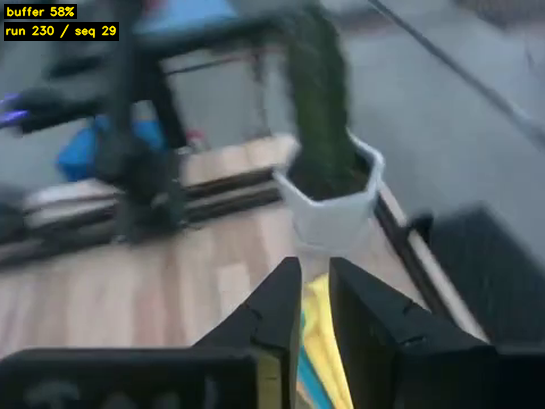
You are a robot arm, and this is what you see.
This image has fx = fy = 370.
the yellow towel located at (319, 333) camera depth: 38.3 cm
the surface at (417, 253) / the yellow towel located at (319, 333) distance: 20.2 cm
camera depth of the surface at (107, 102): 46.8 cm
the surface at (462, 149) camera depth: 180.7 cm
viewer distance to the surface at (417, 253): 50.1 cm
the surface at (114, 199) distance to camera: 63.3 cm
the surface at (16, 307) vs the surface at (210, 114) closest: the surface at (16, 307)
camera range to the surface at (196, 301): 52.1 cm
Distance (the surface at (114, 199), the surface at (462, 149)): 171.4 cm
